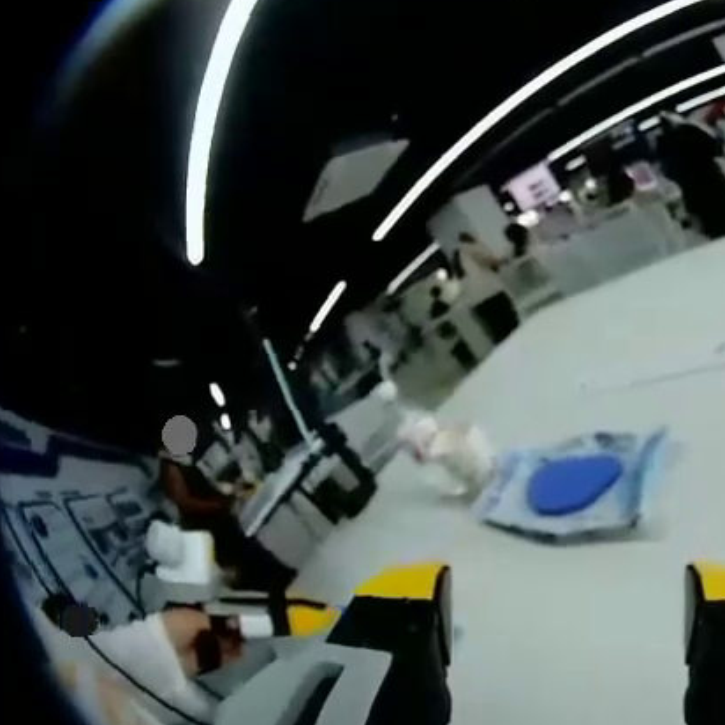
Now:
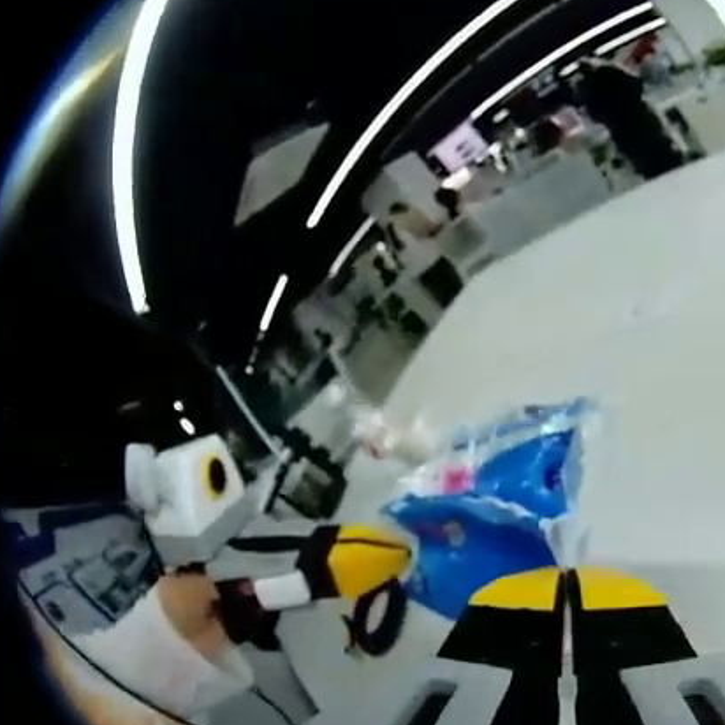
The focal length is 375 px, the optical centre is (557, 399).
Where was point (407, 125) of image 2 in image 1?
[483, 158]
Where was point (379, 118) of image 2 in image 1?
[457, 146]
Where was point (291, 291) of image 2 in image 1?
[347, 298]
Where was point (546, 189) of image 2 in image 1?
[612, 240]
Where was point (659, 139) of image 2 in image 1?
out of view
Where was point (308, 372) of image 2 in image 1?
[351, 380]
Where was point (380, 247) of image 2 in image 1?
[441, 274]
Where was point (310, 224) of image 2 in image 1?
[376, 237]
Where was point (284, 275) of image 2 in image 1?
[342, 281]
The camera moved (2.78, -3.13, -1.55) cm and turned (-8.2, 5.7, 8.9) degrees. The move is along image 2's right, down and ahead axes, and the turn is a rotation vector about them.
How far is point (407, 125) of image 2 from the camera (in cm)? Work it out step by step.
Same point in image 1: (483, 158)
Lens distortion: too large to triangulate
Depth ≈ 333.5 cm
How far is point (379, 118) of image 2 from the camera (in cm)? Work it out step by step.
Same point in image 1: (457, 146)
Lens distortion: too large to triangulate
Depth ≈ 292.5 cm
